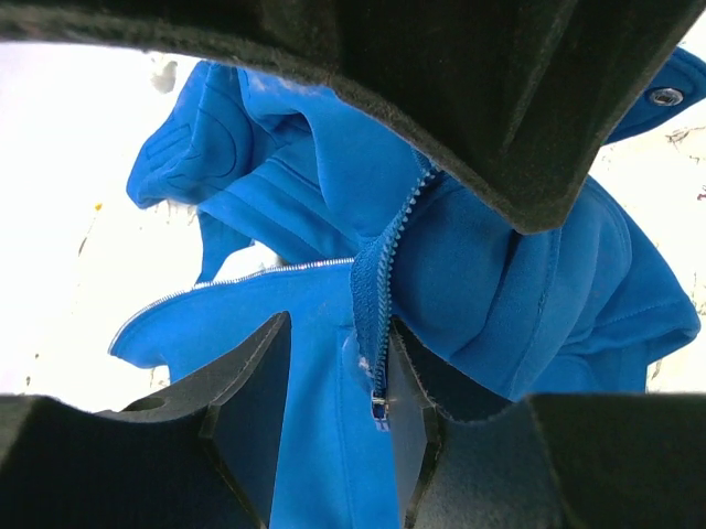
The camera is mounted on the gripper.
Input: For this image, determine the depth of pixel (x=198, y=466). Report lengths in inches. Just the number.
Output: 2.4
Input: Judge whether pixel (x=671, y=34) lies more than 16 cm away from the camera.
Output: no
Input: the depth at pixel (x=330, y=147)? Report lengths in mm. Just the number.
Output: 267
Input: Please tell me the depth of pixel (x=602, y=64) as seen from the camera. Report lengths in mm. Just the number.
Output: 80
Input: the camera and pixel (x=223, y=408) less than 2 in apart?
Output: no
